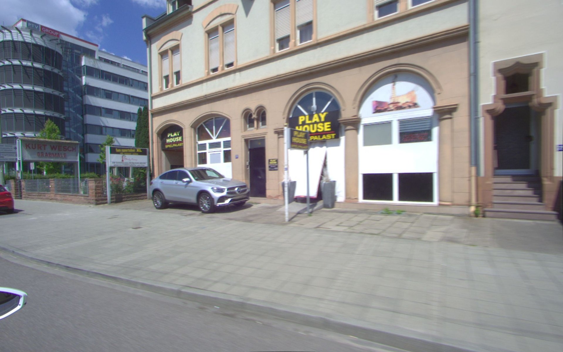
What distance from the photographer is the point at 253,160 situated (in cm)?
1272

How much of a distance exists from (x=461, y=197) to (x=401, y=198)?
1609 millimetres

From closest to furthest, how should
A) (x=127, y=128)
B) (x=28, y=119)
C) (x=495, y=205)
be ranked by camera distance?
(x=495, y=205) → (x=28, y=119) → (x=127, y=128)

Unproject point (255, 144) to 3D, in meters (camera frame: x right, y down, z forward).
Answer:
(-1.18, -1.56, 12.71)

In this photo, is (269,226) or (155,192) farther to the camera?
(155,192)

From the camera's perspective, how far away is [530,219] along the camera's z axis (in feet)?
22.4

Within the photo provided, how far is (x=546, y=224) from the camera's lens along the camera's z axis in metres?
6.48

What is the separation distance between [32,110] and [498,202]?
172ft

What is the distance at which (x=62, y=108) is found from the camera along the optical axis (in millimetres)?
42859

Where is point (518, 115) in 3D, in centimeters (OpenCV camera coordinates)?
(698, -188, 850)

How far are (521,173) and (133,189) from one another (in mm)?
17448

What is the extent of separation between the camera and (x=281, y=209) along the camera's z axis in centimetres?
999

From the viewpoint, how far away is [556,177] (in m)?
6.81

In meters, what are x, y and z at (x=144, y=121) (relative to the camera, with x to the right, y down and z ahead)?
(-8.16, -3.41, 17.11)

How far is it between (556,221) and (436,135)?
3.35 m

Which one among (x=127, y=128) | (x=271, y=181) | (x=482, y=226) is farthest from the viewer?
(x=127, y=128)

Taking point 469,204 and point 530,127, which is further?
point 530,127

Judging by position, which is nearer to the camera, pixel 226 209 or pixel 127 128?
pixel 226 209

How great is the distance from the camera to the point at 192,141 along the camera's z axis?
1482cm

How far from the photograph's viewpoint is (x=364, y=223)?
7517 mm

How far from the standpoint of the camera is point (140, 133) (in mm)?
17166

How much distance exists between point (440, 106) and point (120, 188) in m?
15.6

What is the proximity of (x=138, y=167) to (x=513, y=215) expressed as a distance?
17.4m
